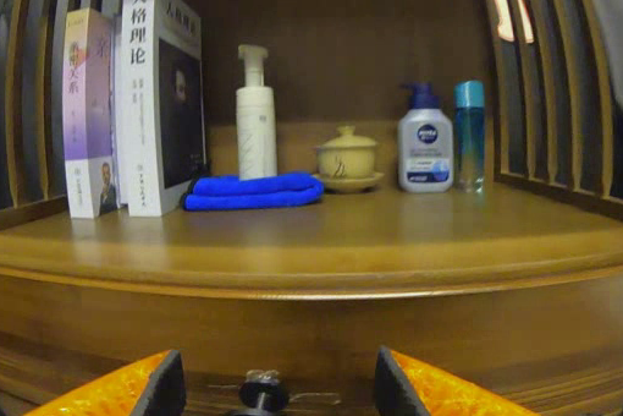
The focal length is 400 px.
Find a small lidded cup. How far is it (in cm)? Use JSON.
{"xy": [347, 157], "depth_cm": 43.4}
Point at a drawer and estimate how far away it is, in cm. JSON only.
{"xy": [302, 337], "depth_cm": 19.1}
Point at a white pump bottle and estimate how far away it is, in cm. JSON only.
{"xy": [255, 115], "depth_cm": 43.1}
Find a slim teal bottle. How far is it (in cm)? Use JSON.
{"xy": [469, 133], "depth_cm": 42.4}
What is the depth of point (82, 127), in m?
0.346
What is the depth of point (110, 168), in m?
0.387
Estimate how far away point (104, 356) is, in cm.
20.9
